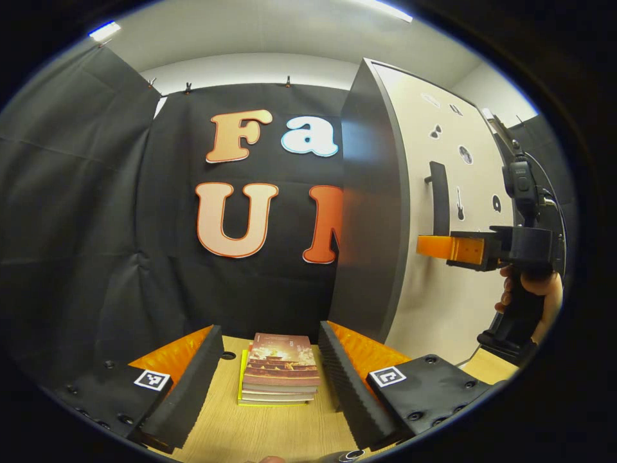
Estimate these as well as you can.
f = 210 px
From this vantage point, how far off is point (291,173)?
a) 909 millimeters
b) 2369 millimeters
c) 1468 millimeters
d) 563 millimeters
d

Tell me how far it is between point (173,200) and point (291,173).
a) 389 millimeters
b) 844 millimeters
a

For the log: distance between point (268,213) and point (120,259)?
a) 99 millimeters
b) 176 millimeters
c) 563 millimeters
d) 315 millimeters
c

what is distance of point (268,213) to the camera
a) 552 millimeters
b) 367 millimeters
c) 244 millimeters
a

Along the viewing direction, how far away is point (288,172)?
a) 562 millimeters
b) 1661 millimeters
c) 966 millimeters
a

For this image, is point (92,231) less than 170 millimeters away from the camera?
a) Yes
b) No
b

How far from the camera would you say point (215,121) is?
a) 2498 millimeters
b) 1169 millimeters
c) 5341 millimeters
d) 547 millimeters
d

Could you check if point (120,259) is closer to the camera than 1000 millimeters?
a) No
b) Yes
b

